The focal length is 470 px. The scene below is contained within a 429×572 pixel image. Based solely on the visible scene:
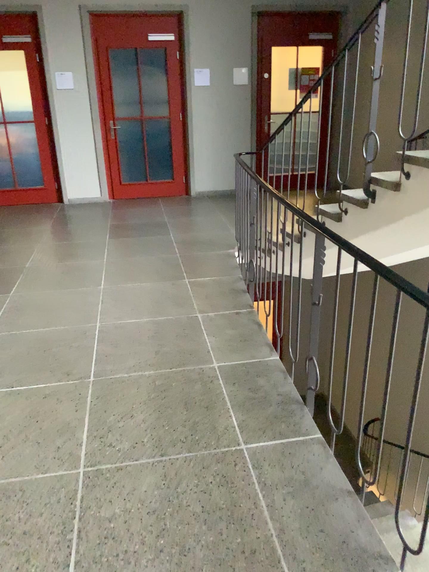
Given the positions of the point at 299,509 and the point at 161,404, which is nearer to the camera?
the point at 299,509

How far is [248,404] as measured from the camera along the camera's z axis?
2354 mm

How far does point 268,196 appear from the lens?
3219 millimetres

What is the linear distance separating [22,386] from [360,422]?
1735mm

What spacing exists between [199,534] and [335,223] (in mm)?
2293

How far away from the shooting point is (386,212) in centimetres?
289

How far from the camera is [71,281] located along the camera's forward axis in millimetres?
3910

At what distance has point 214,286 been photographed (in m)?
3.78

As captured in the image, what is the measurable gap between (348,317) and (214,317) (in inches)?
62.0

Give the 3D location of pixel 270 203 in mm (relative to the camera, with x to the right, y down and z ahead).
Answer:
(387, -521, 3234)

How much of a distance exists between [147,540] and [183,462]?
0.39m

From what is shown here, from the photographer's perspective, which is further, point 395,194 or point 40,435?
point 395,194

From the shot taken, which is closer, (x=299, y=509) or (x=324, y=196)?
(x=299, y=509)

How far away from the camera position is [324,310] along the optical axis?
2053 mm

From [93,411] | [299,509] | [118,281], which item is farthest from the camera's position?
[118,281]

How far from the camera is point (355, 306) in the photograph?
172 cm

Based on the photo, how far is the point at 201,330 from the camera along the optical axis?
121 inches

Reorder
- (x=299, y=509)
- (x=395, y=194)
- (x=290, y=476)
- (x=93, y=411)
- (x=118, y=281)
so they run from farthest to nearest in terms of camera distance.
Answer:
(x=118, y=281)
(x=395, y=194)
(x=93, y=411)
(x=290, y=476)
(x=299, y=509)

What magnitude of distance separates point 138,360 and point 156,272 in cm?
141

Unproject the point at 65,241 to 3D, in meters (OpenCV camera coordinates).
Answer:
(-1.56, -0.40, 4.98)

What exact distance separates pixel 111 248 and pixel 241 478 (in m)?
3.24

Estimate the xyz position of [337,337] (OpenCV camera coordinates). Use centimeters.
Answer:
(49, 23, 188)

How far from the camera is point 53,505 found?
179 centimetres
